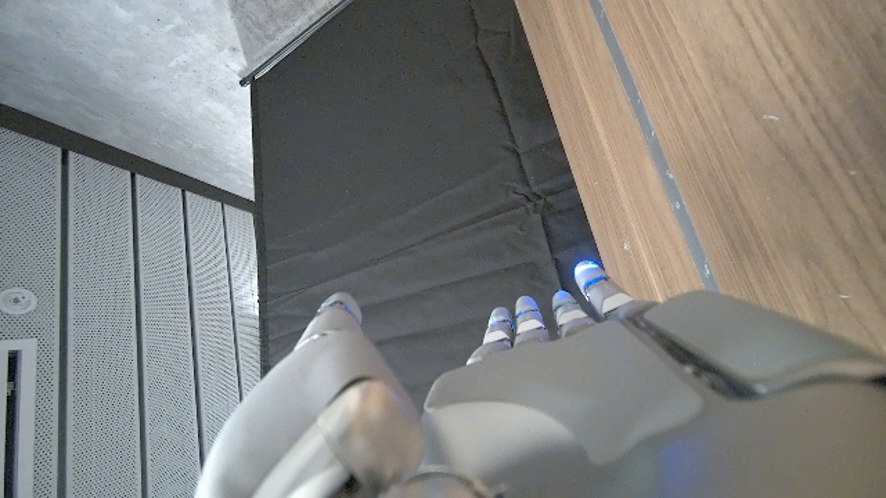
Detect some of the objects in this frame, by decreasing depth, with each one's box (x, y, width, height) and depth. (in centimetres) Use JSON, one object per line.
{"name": "black fabric curtain", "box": [252, 0, 346, 405], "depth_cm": 75.7}
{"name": "wooden panel", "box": [516, 0, 184, 300], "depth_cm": 32.9}

